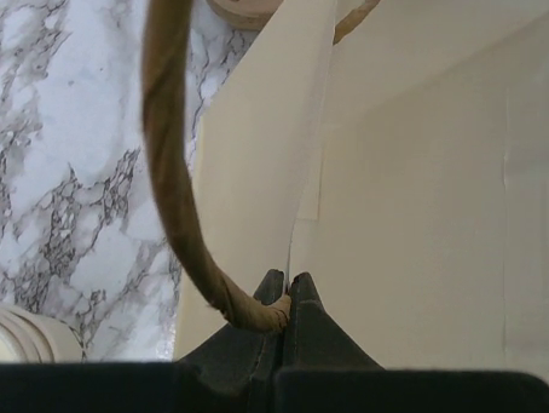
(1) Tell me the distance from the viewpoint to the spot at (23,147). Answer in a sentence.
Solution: Along the camera's viewing axis, the spot at (23,147) is 40.8 centimetres out.
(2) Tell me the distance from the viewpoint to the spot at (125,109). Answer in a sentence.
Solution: Along the camera's viewing axis, the spot at (125,109) is 42.4 centimetres out.
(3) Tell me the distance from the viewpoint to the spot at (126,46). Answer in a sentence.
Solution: Along the camera's viewing axis, the spot at (126,46) is 43.7 centimetres out.
